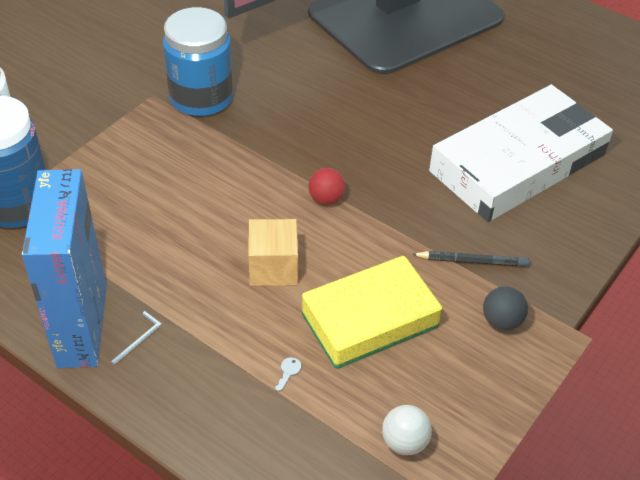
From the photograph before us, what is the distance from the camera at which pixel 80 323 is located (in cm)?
86.0

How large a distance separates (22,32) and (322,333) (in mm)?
615

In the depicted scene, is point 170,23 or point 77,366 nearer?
point 77,366

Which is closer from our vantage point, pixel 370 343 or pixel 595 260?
pixel 370 343

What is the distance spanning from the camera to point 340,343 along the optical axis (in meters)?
0.90

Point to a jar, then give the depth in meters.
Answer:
[198,61], 1.079 meters

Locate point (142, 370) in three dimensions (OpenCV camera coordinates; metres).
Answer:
(-0.165, 0.121, 0.910)

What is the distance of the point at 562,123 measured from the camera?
43.13 inches

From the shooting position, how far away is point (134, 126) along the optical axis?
1131 mm

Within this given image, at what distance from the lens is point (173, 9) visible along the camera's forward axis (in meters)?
1.29

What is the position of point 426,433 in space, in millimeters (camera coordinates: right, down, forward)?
(91, 165, 835)

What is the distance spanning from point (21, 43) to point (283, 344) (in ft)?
1.87

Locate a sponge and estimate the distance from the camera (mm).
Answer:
(370, 311), 921 mm

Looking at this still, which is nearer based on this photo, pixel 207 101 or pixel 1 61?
pixel 207 101

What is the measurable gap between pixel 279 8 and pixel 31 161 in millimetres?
459

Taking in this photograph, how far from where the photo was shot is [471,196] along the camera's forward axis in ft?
3.44

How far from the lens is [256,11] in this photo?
4.225 feet

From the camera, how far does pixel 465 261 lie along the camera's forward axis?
39.42 inches

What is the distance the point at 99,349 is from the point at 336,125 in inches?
15.59
